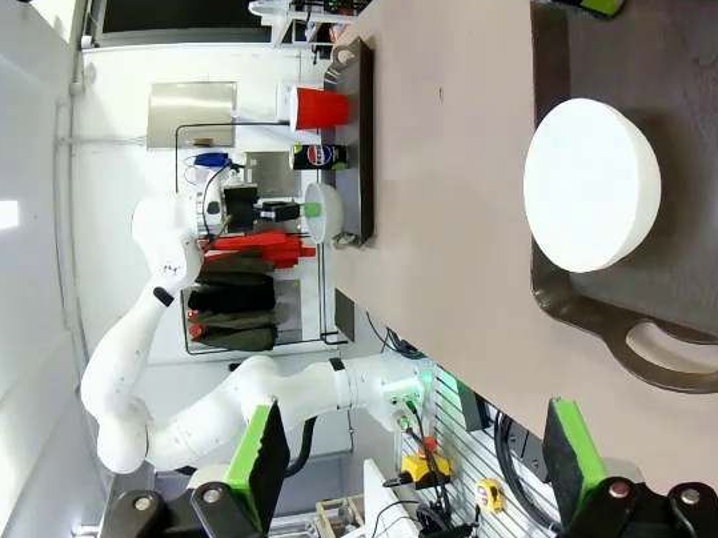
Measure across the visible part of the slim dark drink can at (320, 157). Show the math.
Physical span ≈ 11.7 cm
Edge pixels: (289, 157), (347, 157)
Span in the image = 347 - 289 = 58 px
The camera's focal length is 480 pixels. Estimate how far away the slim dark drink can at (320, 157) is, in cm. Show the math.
Distance from the camera = focal length * physical span / span in the image = 480 * 11.7 / 58 = 96.8 cm
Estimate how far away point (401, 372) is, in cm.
103.4
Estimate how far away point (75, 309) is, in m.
3.475
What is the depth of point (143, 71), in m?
3.525
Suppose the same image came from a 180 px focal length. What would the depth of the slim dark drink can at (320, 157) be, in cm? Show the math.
Distance from the camera = focal length * physical span / span in the image = 180 * 11.7 / 58 = 36.3 cm
